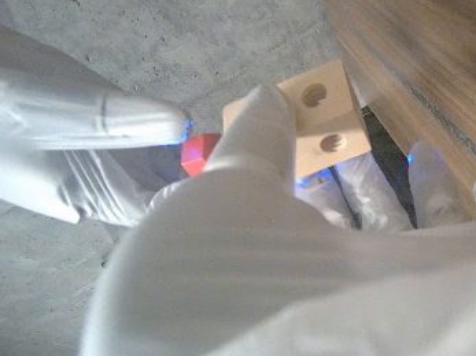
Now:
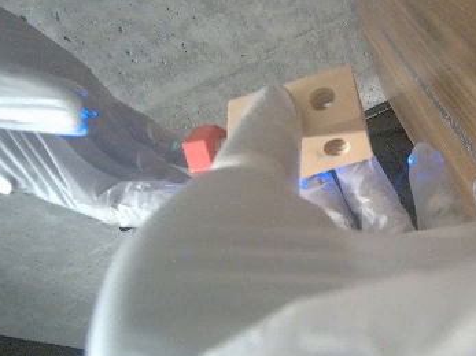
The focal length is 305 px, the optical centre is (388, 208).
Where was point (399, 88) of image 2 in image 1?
[379, 90]
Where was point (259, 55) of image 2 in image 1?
[234, 72]
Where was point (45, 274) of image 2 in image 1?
[25, 324]
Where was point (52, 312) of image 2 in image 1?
out of view
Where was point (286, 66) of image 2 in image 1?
[261, 80]
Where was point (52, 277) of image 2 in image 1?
[33, 326]
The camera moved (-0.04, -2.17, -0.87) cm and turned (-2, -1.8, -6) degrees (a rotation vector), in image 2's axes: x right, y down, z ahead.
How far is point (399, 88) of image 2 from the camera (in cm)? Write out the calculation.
In image 1: (379, 90)
Lens distortion: small, but non-square pixels can throw off triangulation
Estimated depth ≈ 60.6 cm
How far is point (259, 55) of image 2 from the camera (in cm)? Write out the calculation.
In image 1: (234, 72)
Lens distortion: small, but non-square pixels can throw off triangulation
Estimated depth ≈ 73.7 cm
